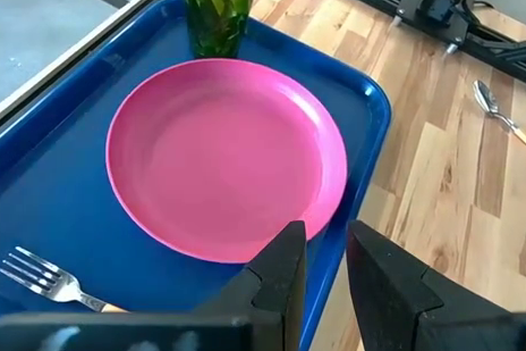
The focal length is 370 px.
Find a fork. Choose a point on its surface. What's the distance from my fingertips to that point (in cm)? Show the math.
Where the fingertips would meet: at (330, 238), depth ≈ 11.0 cm
Fork: at (39, 276), depth ≈ 31.9 cm
Ahead = object depth − fingertip depth = 31.9 − 11.0 = 20.9 cm
Right of the fingertips ≈ -23.5 cm
Down from the fingertips ≈ 7.0 cm
Straight-line distance = √(ahead² + right² + down²) = √(20.9² + (-23.5)² + 7.0²) = 32.2 cm
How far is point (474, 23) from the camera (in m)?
0.642
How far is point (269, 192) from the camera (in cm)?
40.7
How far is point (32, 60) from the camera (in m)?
1.401
